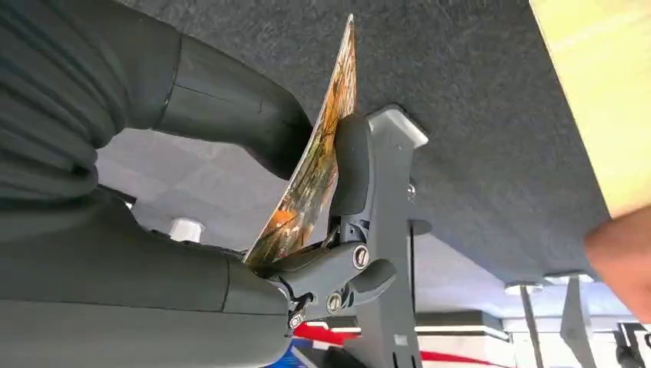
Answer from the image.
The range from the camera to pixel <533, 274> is 3.15 m.
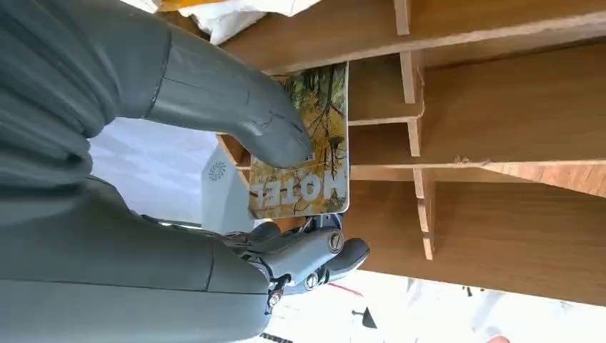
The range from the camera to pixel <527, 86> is 0.12 m.
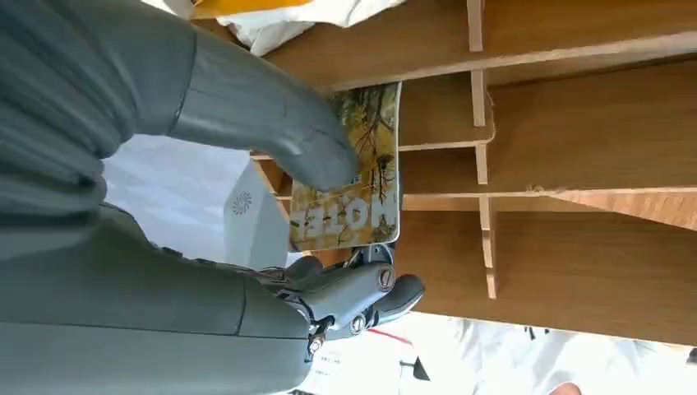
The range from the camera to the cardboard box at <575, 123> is 0.13 m.
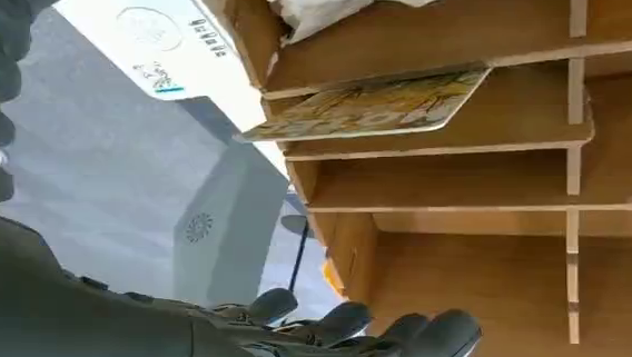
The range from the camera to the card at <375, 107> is 0.13 m.
